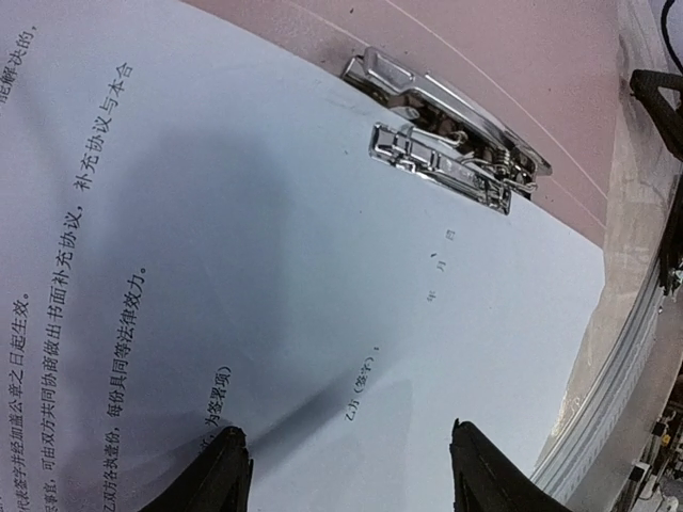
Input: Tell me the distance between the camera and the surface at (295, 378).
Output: 101 millimeters
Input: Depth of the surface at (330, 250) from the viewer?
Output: 101 millimeters
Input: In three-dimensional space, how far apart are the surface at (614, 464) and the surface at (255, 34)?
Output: 601 millimeters
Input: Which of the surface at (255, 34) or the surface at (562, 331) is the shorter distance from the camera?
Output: The surface at (255, 34)
